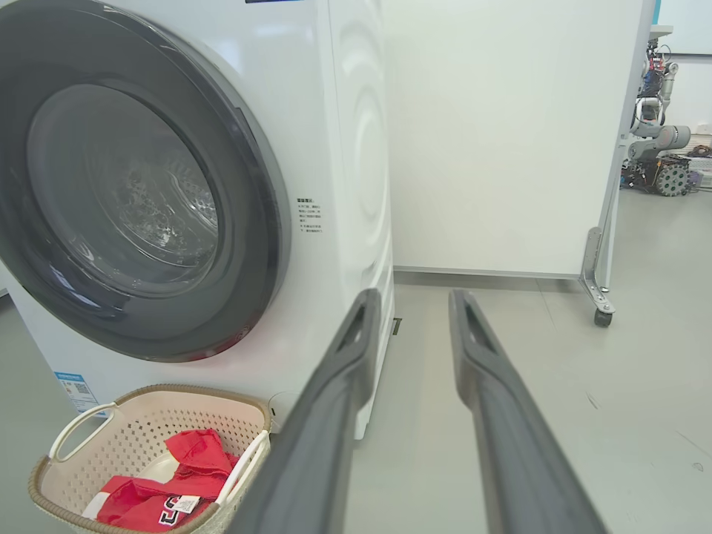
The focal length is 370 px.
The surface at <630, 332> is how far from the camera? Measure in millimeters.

That's 869 millimeters.

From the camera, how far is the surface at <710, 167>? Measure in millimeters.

About 2239 millimeters.

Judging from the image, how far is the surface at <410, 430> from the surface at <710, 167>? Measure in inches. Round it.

approx 118 inches

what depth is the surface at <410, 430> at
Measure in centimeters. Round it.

The surface at <410, 430> sits about 68 centimeters away.

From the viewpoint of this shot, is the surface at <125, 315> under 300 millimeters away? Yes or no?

no

